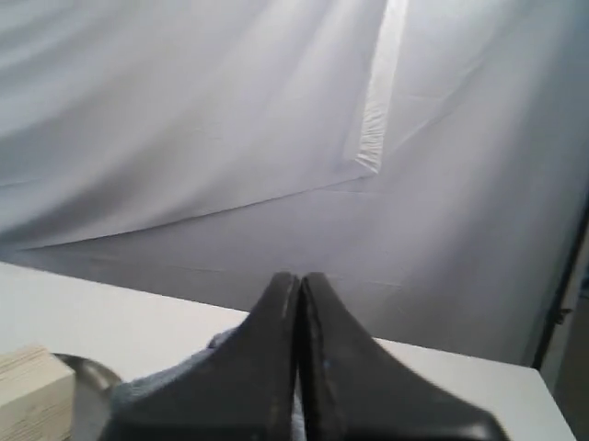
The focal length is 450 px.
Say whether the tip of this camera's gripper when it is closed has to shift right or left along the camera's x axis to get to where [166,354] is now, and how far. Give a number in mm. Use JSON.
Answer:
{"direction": "left", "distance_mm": 184}

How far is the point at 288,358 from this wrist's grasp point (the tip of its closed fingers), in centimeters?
4.2

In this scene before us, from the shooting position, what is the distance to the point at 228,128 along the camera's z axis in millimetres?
1159

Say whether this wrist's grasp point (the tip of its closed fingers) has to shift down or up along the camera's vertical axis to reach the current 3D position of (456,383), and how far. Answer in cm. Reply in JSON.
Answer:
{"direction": "down", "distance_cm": 23.3}

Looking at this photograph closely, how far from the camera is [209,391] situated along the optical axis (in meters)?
0.06

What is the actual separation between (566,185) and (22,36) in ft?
4.48

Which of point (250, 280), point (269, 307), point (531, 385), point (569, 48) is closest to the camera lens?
point (269, 307)

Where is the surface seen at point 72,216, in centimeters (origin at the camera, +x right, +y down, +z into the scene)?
(-61.7, 4.1, 127.4)

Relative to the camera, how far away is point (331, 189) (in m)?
1.16

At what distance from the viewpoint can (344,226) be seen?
1181 millimetres

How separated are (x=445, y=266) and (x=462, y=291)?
76 mm

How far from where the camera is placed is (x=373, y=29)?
106.2 cm

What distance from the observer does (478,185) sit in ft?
3.62

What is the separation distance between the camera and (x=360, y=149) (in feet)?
3.69

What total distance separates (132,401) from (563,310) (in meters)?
1.01

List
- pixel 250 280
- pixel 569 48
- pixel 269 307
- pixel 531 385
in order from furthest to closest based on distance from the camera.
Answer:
pixel 250 280
pixel 569 48
pixel 531 385
pixel 269 307

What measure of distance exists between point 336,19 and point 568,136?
1.960ft

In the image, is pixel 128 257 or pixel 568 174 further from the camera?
pixel 128 257

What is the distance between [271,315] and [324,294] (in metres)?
0.02

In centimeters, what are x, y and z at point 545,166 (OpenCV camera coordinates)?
(58.7, -8.2, 106.8)

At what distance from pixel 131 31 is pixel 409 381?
1.23 meters

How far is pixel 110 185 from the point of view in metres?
1.24

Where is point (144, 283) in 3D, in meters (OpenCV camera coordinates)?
(-0.427, 0.233, 1.300)

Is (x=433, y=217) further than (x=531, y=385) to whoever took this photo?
Yes

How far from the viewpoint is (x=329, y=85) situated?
110.1cm

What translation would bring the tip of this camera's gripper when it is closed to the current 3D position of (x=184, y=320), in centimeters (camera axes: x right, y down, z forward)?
(-18.0, 16.0, 62.4)

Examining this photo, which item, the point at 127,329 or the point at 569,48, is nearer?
the point at 127,329
